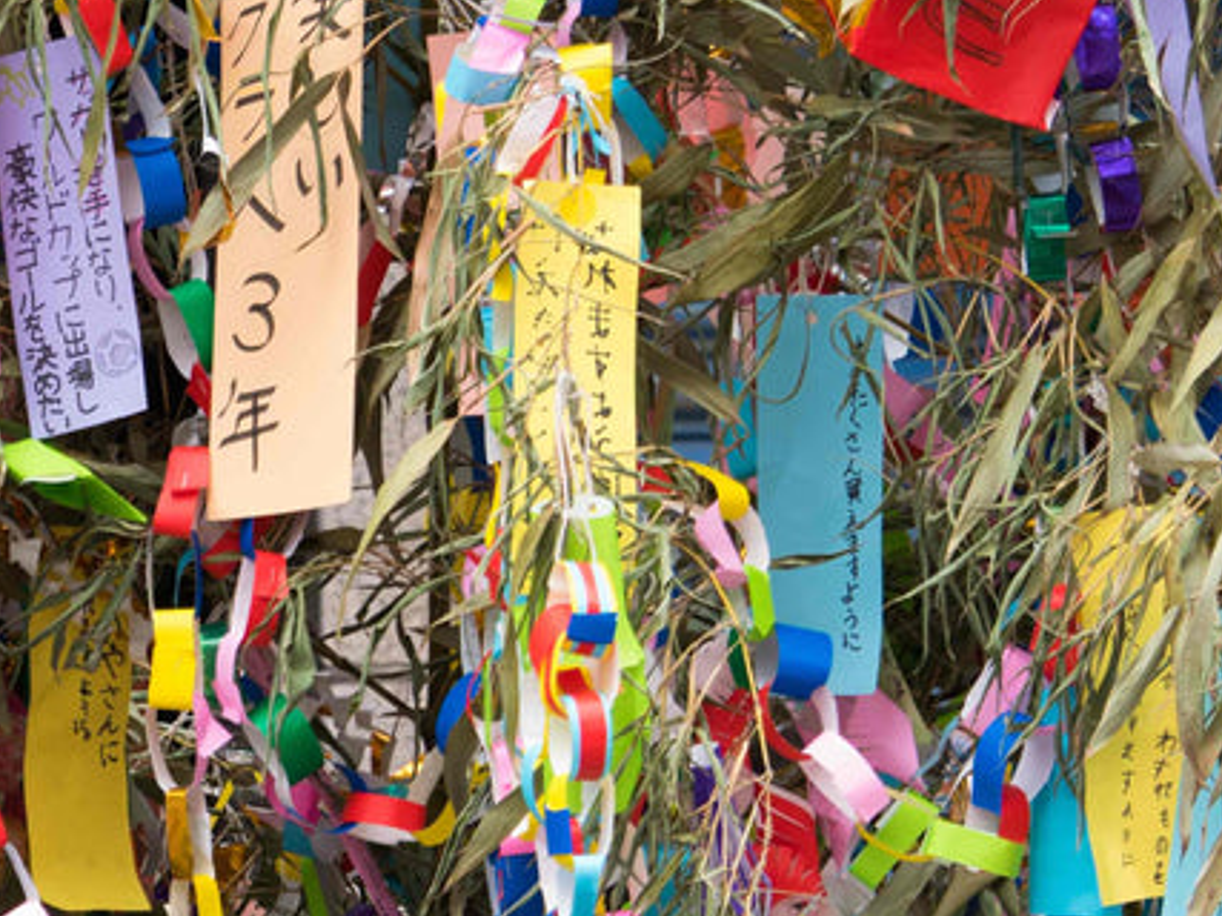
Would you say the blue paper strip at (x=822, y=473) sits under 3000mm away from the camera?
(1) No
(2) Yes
2
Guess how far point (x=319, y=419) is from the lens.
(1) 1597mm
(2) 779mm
1
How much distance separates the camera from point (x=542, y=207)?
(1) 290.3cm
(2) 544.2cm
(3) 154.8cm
3
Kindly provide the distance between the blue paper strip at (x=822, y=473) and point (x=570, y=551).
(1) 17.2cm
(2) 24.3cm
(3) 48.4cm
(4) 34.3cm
1
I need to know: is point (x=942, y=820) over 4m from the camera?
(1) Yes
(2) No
2
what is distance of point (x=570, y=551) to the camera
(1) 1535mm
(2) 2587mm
1
